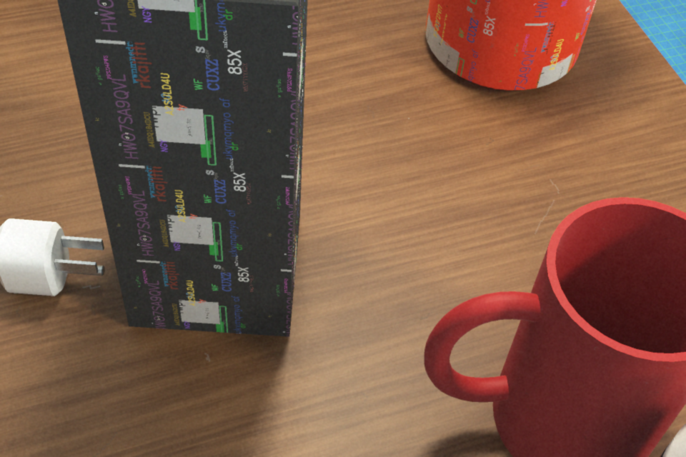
**how far is it the plug at (x=41, y=257) to the mug at (x=567, y=359)**
It's about 22.3 centimeters.

**Could you estimate how far the mug at (x=567, y=359) is from the camera?**
The camera is 33.7 centimeters from the mug at (x=567, y=359).

**The plug at (x=41, y=257): more than 29 centimeters from the lens or not?**
Yes

**How much extra distance from the camera does the spot at pixel (x=330, y=94) have compared with the spot at pixel (x=282, y=230)?**
The spot at pixel (x=330, y=94) is 15.7 centimeters farther back.

**distance camera the spot at pixel (x=6, y=235)**
Roughly 41.8 centimeters from the viewpoint.

